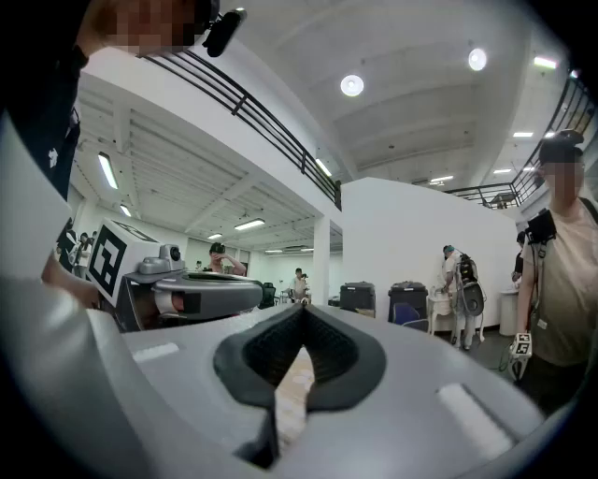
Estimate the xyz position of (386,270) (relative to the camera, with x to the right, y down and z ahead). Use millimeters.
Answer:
(1740, 759, 2620)

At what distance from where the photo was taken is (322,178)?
3.359m

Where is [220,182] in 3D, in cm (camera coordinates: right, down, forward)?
(-143.5, -89.3, 214.2)

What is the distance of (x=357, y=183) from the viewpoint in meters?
3.565

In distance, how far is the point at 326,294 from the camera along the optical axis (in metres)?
2.412

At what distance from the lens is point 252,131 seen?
1502 millimetres

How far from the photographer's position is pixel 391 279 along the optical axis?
2511 mm

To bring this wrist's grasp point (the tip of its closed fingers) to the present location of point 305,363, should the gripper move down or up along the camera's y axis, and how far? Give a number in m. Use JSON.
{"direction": "down", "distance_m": 0.715}

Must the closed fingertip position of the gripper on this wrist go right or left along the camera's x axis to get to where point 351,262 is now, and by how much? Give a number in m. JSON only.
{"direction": "right", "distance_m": 1.147}

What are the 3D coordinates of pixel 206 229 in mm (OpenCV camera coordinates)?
(-3601, -177, 4605)

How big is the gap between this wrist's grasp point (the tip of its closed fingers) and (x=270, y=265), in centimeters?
636.9

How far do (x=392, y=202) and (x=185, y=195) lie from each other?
15.166 feet

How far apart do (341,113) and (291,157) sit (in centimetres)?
337.2

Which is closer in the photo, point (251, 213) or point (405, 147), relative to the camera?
point (251, 213)

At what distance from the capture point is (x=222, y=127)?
1.163 m

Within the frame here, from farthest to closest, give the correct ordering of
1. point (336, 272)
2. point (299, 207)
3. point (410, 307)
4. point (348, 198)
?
point (336, 272) → point (348, 198) → point (299, 207) → point (410, 307)

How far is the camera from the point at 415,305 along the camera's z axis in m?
1.560

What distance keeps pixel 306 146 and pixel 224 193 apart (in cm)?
236.8

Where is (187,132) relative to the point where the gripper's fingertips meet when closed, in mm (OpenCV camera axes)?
(-1142, -1068, 862)

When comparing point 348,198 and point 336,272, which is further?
point 336,272

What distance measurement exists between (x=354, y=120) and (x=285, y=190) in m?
4.519

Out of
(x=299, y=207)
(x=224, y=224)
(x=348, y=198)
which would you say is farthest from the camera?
(x=224, y=224)

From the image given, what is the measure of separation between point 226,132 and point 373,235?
10.542 feet

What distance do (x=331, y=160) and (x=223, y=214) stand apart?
519.0cm

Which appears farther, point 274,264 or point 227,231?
point 274,264

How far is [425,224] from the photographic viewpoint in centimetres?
236.6

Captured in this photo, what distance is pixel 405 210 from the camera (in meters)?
2.688
